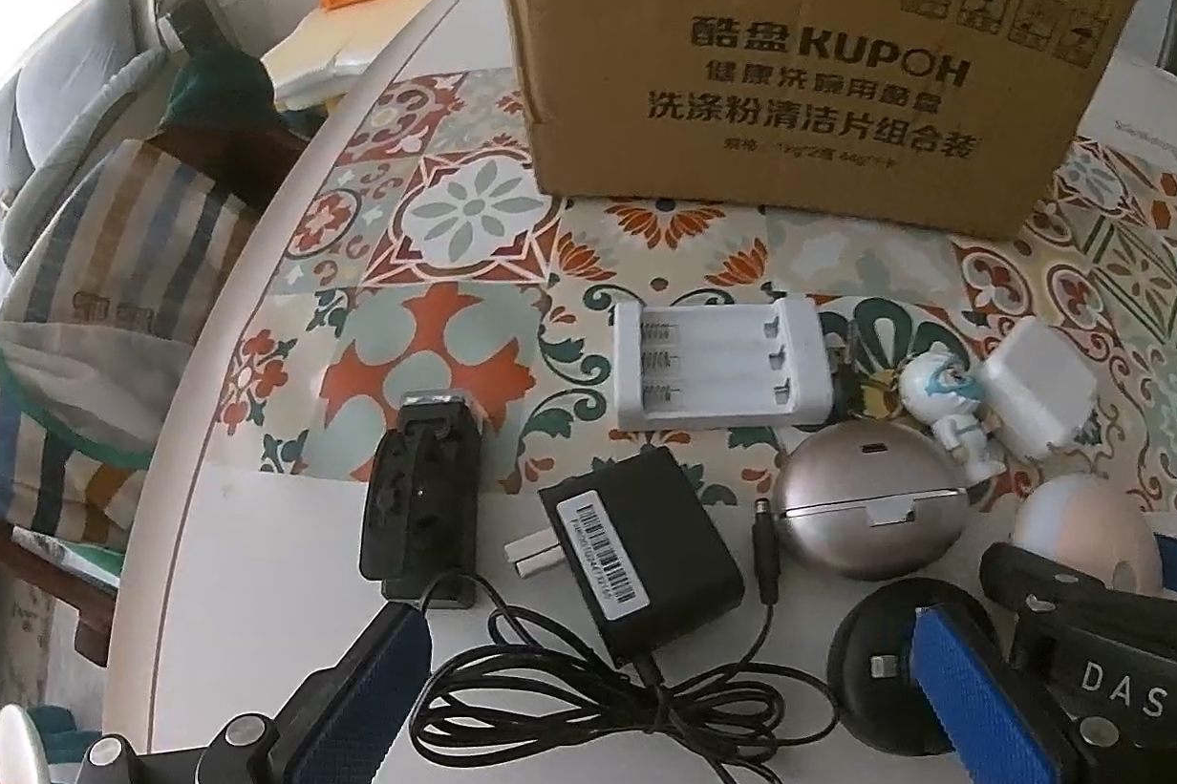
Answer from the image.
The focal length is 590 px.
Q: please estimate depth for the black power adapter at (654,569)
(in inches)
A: 6.0 in
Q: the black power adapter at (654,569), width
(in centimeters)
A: 4.0 cm
